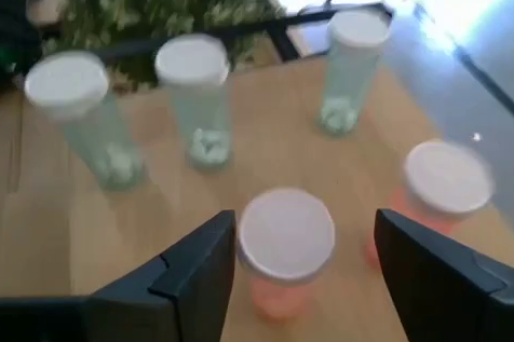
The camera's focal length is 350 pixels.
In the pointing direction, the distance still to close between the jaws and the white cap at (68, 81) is 3.1 centimeters.
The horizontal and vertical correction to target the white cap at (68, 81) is 8.5 centimeters left and 4.0 centimeters up.
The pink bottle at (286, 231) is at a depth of 9.6 centimeters.
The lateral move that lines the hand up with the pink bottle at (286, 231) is 0.8 centimeters left.
